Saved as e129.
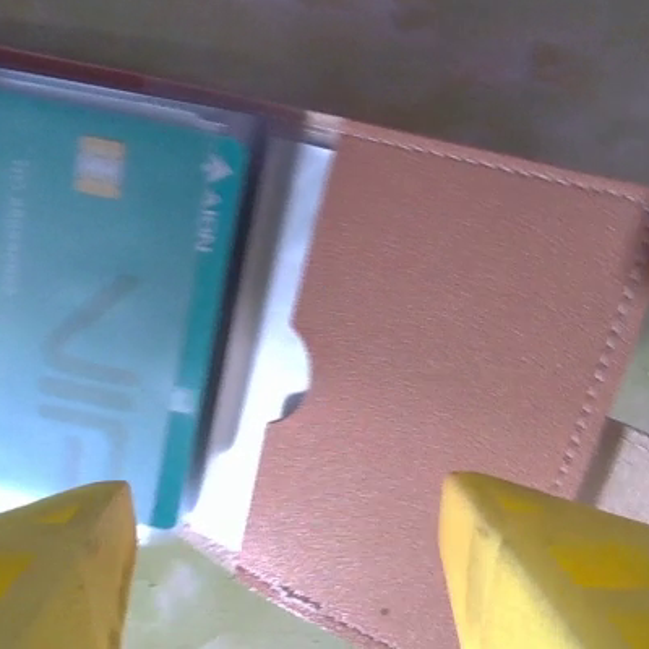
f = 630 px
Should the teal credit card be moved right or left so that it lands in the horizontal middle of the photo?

right

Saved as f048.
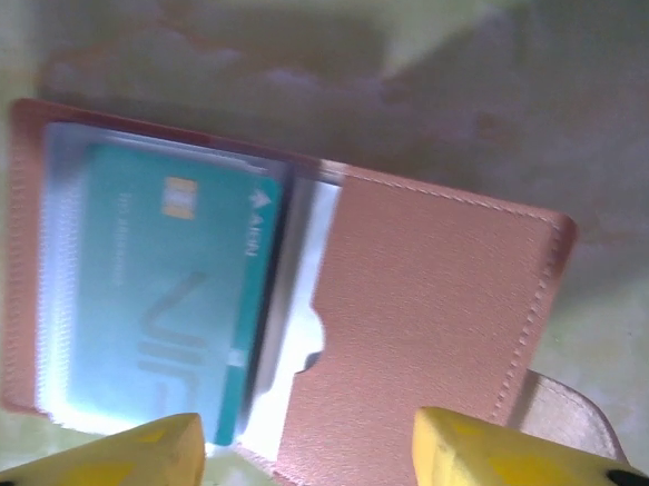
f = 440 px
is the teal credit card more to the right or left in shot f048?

left

